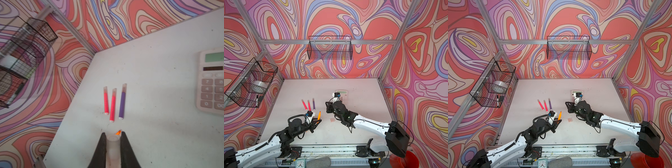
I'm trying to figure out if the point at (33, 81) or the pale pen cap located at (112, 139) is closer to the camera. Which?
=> pale pen cap located at (112, 139)
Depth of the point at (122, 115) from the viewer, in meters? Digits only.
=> 0.328
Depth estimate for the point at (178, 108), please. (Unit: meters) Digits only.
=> 0.249
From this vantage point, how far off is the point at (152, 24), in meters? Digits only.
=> 0.469
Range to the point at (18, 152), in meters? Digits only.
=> 0.470
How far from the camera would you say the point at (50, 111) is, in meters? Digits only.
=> 0.578
